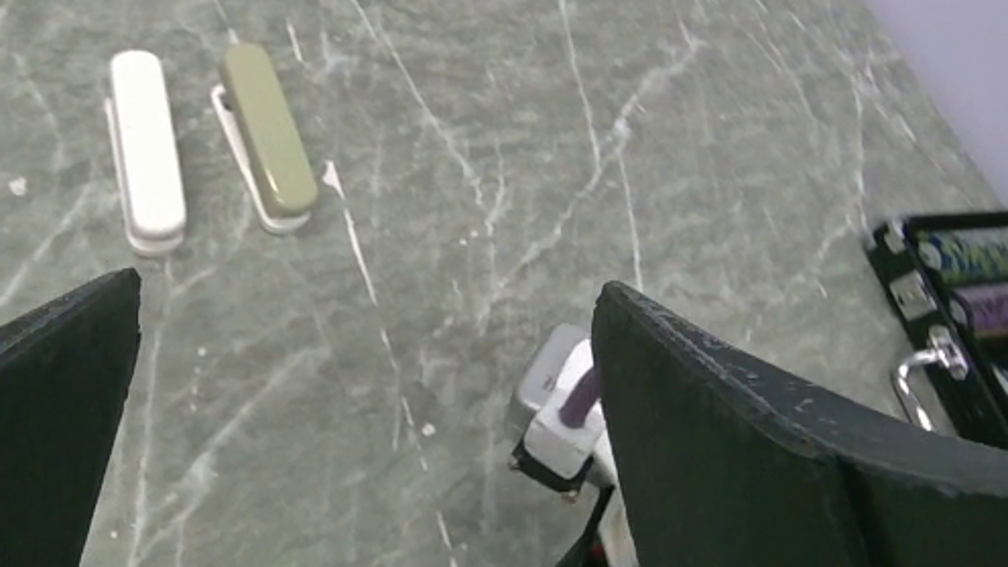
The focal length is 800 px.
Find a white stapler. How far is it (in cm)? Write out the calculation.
Pixel: (147, 149)
Opposite edges: (129, 52), (161, 255)
Apparent span = √((161 - 129)² + (255 - 52)²) = 206 px
Actual span ≈ 11.0 cm
Depth = focal length × actual span / apparent span = 800 × 11.0 / 206 = 42.7 cm
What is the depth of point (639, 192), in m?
0.566
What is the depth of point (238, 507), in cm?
38.3
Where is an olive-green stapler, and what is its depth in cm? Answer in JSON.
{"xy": [271, 129], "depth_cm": 44.4}
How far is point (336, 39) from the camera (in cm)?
55.1
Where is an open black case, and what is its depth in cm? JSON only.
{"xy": [970, 287], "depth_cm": 56.4}
